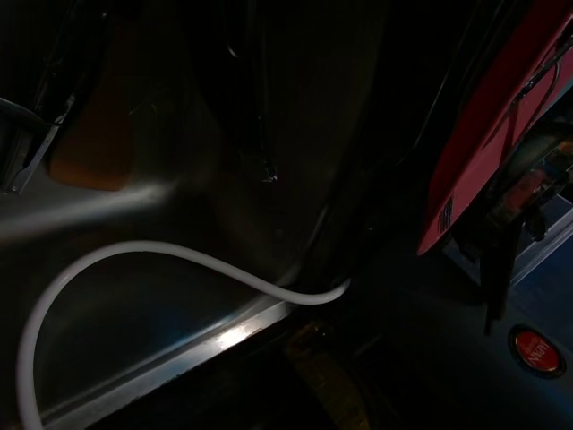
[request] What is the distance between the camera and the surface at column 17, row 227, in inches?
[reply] around 13.5 in
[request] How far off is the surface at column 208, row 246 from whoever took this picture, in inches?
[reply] around 14.8 in
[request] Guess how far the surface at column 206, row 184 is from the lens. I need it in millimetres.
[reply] around 411 mm
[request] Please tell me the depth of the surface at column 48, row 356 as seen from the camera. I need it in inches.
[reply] around 11.5 in
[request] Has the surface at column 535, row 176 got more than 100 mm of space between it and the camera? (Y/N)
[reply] Y
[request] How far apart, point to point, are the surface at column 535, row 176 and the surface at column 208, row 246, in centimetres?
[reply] around 32.3 cm
